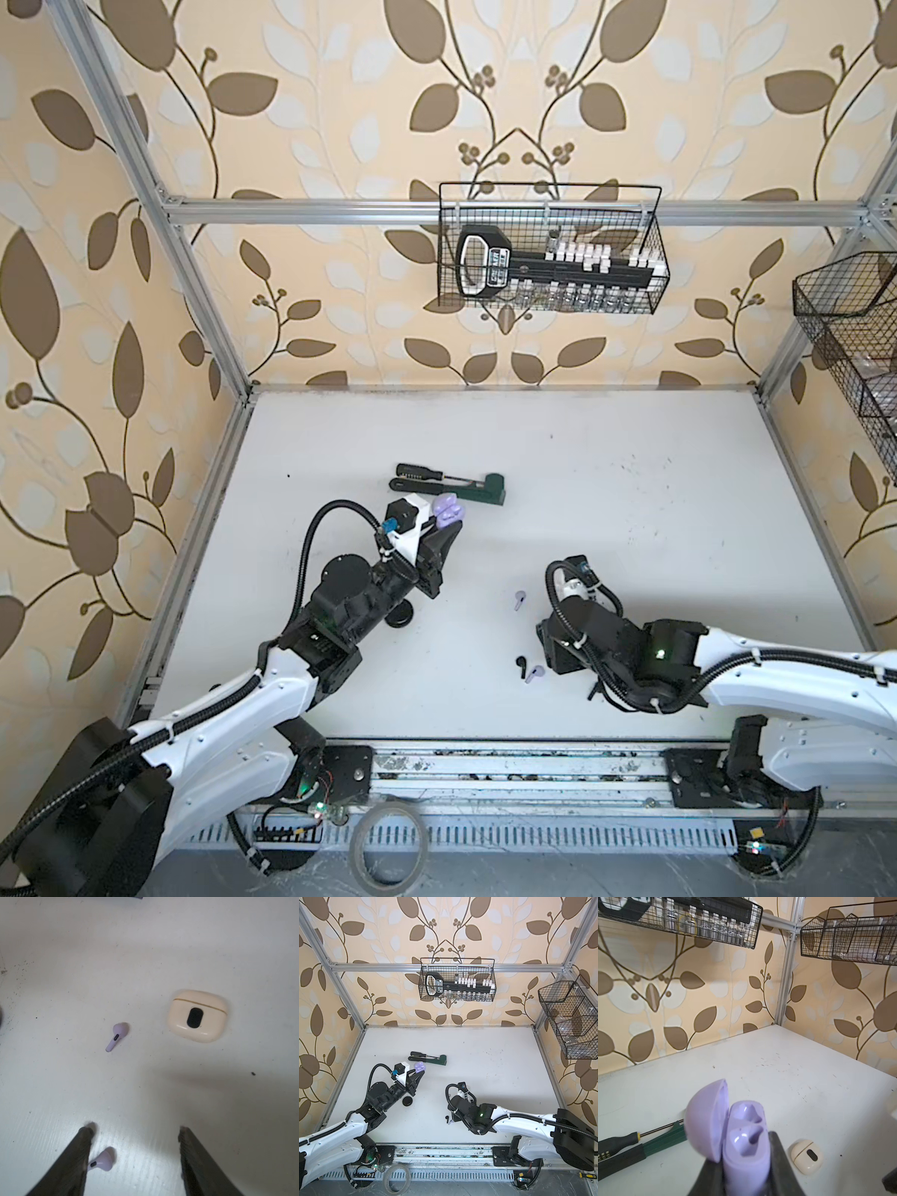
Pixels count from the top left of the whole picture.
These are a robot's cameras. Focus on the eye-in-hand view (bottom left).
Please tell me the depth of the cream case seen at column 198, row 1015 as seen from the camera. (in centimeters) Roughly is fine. About 16 cm.
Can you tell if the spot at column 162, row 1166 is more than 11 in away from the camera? Nope.
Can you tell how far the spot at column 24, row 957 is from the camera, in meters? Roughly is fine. About 0.24 m.
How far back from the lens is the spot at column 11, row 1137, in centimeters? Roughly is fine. About 18 cm.
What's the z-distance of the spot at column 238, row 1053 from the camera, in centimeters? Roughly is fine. About 17 cm.
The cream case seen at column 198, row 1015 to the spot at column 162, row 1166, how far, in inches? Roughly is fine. About 5 in.
